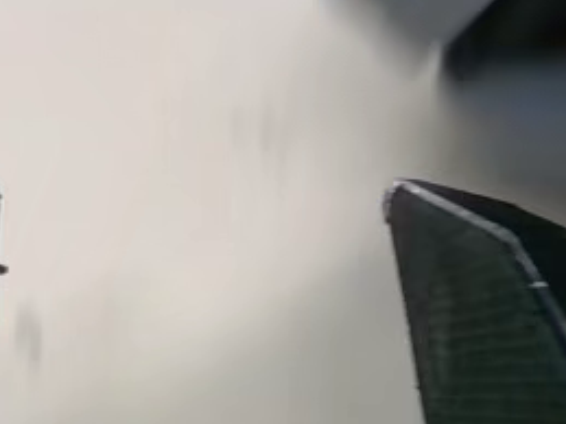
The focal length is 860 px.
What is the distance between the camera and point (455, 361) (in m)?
0.086

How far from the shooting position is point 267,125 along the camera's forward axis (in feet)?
0.600

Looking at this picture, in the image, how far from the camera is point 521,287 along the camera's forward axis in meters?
0.072

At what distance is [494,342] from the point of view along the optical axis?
7.7 centimetres

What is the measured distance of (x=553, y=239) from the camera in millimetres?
77
